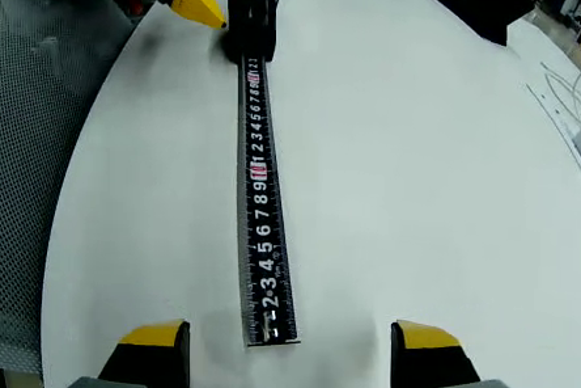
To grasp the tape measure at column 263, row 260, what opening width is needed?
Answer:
about 2.4 centimetres
